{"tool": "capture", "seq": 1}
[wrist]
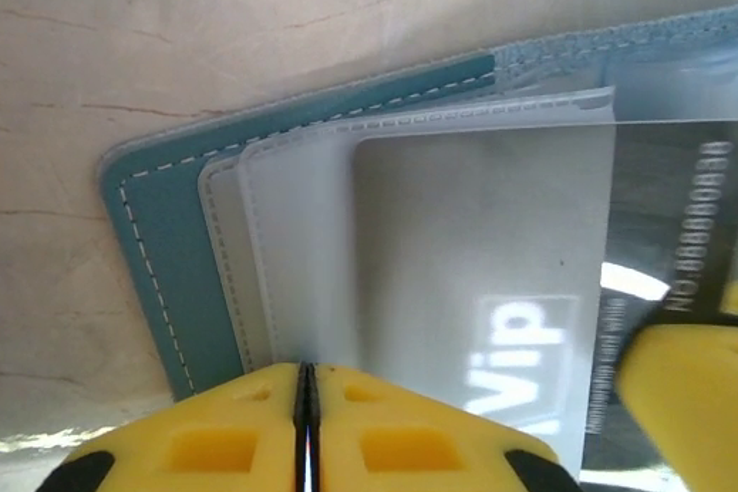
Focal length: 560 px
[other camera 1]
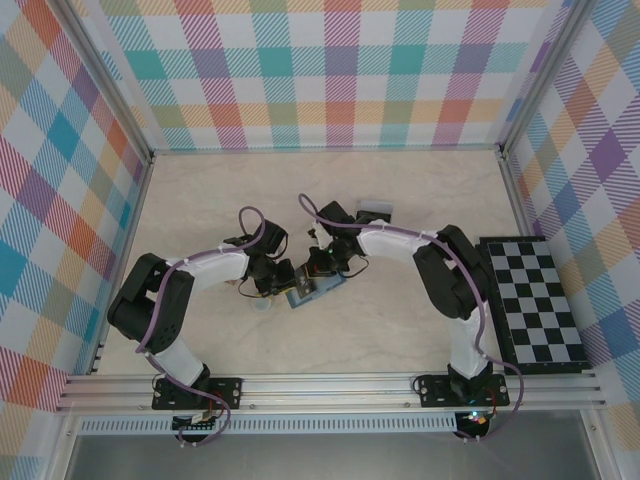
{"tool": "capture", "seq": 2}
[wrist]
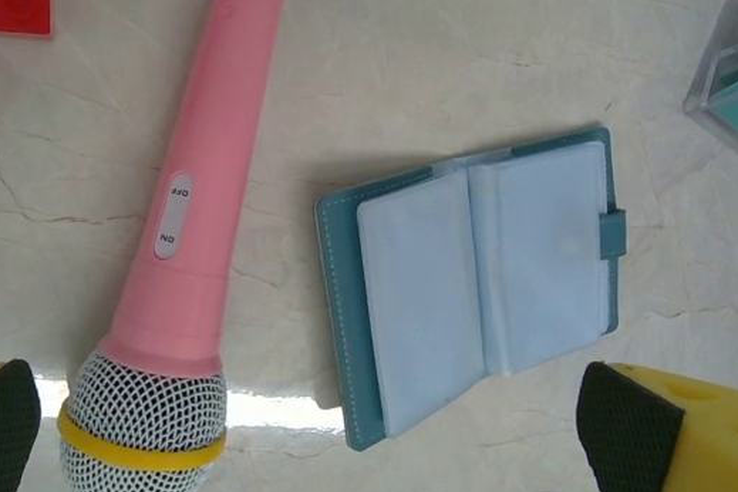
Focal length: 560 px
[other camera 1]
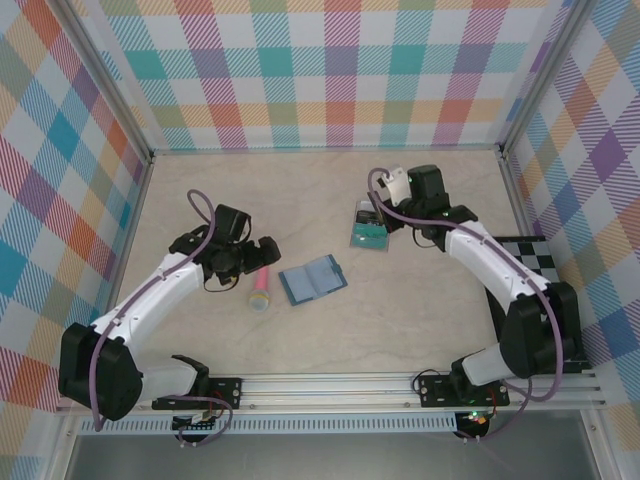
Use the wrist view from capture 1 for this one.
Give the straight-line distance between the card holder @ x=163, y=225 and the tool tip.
3.9cm
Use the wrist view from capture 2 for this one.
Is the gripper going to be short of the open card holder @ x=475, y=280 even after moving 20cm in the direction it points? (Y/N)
N
